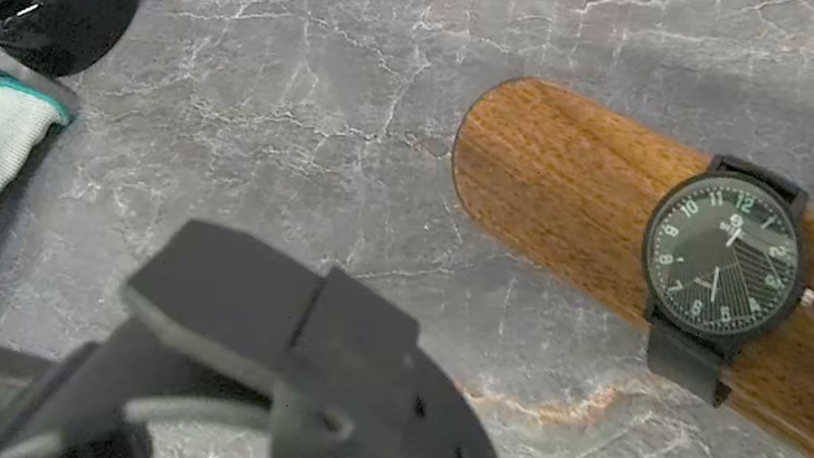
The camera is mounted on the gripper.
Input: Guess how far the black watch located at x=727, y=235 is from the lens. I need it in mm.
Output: 192 mm
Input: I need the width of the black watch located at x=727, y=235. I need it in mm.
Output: 37 mm
